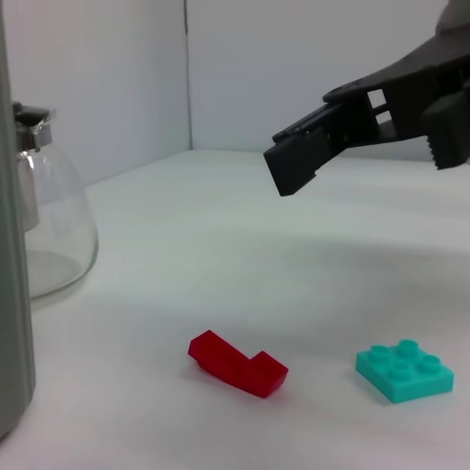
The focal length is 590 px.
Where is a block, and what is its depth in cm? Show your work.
Position in the image: (238, 362)
Endpoints: (190, 345), (282, 382)
Apparent span = sqrt((282 - 190)^2 + (382 - 345)^2) = 99 px
Physical span ≈ 5.0 cm
Depth = focal length * physical span / apparent span = 590 * 5.0 / 99 = 29.8 cm
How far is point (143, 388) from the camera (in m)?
0.29
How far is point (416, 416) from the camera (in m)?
0.26
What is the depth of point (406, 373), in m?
0.27
